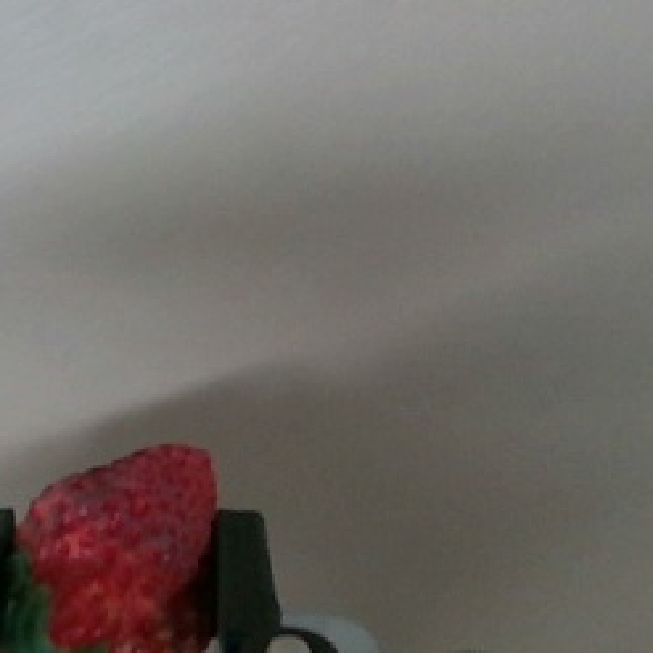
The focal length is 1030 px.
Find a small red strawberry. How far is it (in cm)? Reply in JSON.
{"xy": [109, 609], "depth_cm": 13.6}
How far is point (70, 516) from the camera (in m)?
0.144
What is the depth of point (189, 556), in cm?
14.4
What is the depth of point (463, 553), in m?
0.226
